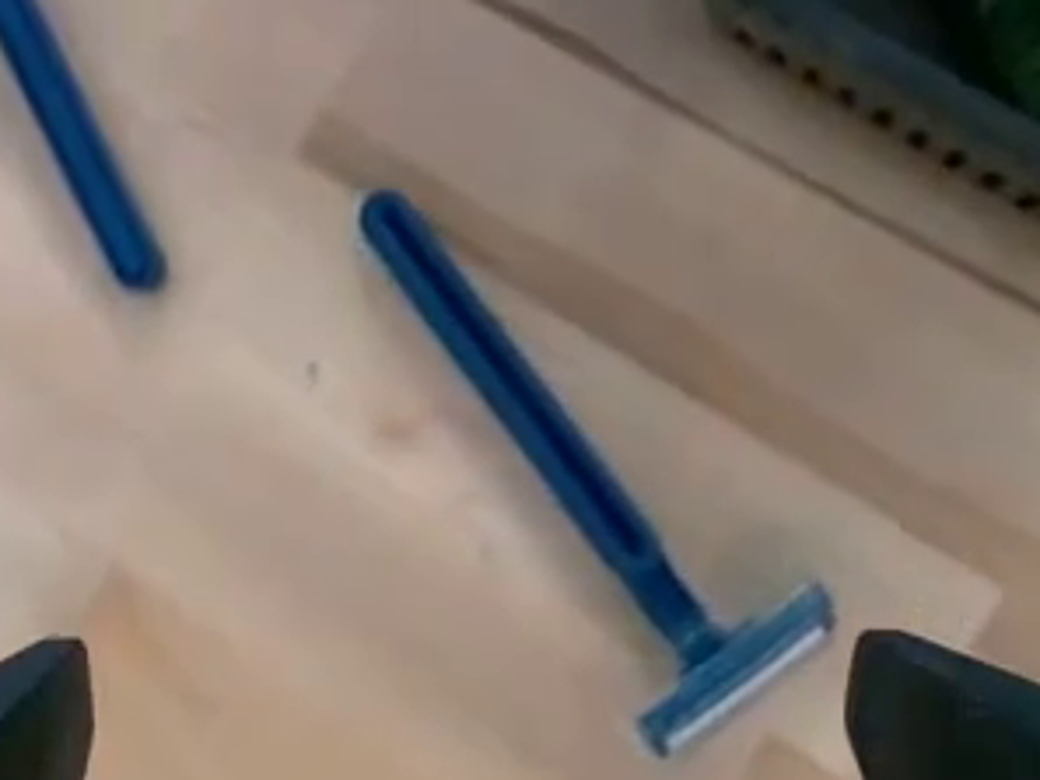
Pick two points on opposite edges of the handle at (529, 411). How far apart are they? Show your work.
Physical span ≈ 10.2 cm
Edges: (370, 196), (698, 641)
Span in the image = √((698 − 370)² + (641 − 196)²) = 553 px
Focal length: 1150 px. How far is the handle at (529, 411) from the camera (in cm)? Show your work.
Distance = focal length × physical span / span in the image = 1150 × 10.2 / 553 = 21.2 cm
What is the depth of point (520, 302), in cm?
21.7
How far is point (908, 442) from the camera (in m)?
0.20
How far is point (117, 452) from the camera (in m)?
0.23
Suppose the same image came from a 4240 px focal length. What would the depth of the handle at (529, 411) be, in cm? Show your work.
Distance = focal length × physical span / span in the image = 4240 × 10.2 / 553 = 78.2 cm
